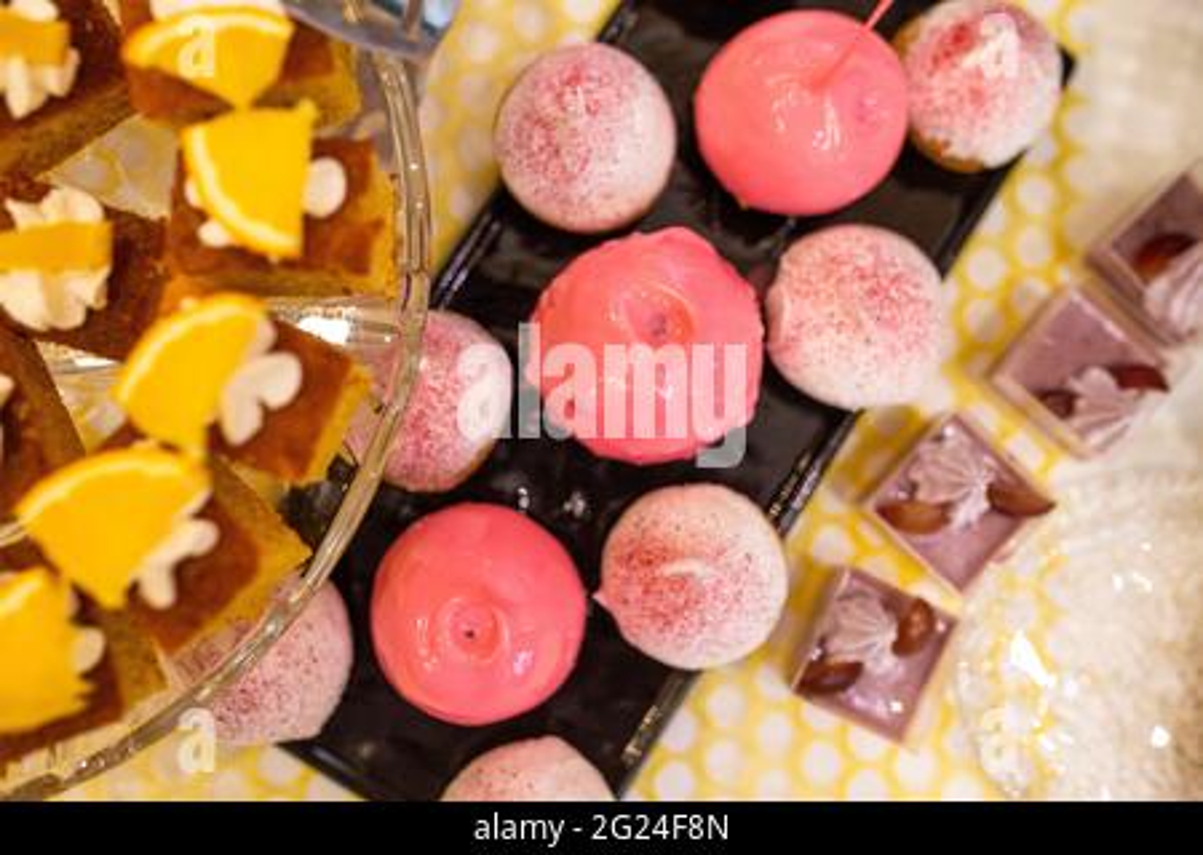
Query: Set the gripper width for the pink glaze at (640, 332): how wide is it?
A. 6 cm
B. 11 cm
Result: A
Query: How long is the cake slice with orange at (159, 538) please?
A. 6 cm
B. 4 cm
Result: A
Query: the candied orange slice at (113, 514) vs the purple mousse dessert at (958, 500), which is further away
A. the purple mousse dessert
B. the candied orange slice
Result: A
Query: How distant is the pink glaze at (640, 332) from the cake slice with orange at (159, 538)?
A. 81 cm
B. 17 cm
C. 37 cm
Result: B
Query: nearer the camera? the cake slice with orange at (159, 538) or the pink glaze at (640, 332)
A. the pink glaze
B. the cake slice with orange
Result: B
